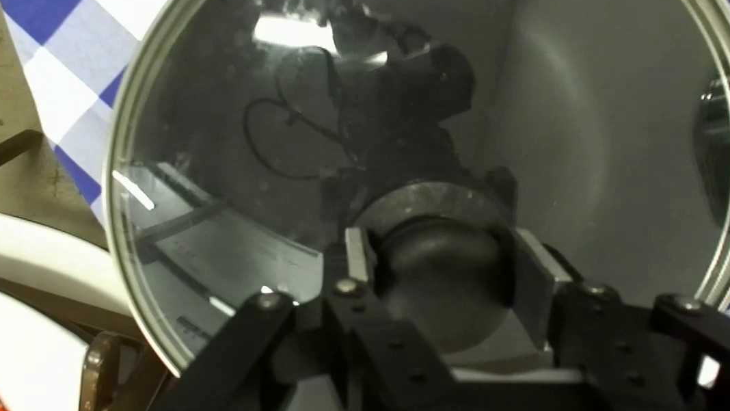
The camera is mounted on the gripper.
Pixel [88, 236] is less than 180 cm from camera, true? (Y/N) Y
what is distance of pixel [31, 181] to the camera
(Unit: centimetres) 110.7 cm.
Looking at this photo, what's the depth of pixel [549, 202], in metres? Approximately 0.208 m.
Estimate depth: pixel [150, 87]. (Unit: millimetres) Around 200 mm.
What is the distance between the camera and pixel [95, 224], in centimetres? Roughly 113.5 cm.
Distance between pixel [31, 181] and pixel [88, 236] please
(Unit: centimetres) Best guess: 17.2 cm.
